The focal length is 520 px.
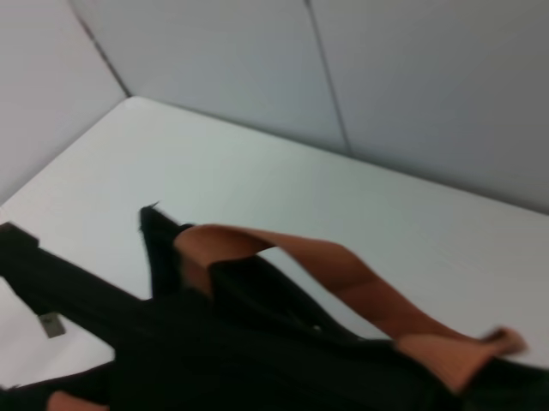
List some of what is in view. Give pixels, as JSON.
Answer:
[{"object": "rust-brown handle", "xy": [343, 270]}]

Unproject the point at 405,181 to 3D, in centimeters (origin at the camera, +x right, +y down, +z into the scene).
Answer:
(11.9, -2.4, 49.5)

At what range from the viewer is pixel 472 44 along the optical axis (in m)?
0.355

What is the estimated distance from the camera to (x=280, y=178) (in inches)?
21.86

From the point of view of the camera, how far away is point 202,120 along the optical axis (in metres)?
0.681

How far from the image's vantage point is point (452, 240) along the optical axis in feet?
1.430

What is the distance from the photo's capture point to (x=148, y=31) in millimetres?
634

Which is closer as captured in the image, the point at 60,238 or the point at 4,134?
the point at 60,238

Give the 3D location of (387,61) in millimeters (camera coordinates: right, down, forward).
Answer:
(85, -116, 414)

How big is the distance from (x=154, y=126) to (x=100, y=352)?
13.00 inches

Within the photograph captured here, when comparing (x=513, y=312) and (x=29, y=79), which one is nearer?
(x=513, y=312)

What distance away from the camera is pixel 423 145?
0.465 meters

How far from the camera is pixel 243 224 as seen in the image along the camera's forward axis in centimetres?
52.8

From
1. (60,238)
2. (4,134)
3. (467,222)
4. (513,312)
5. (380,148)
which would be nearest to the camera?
(513,312)

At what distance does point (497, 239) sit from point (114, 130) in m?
0.532

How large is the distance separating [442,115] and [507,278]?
13.8 centimetres

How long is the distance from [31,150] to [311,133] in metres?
0.410

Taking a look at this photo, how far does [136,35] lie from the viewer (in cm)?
65.8
